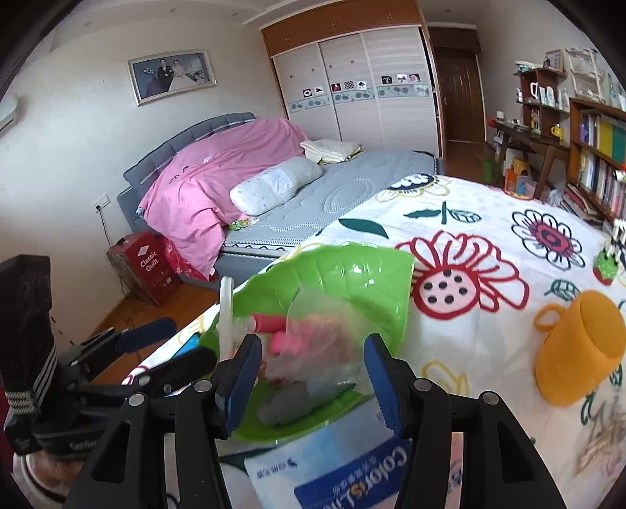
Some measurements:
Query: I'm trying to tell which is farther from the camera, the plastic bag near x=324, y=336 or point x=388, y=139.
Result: Point x=388, y=139.
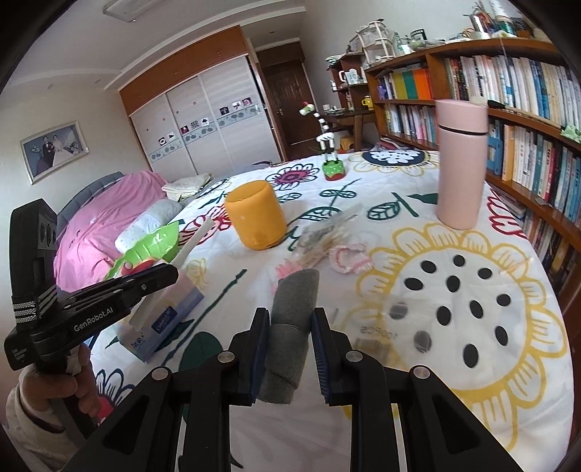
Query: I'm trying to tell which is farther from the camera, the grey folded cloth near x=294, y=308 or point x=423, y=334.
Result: Point x=423, y=334.
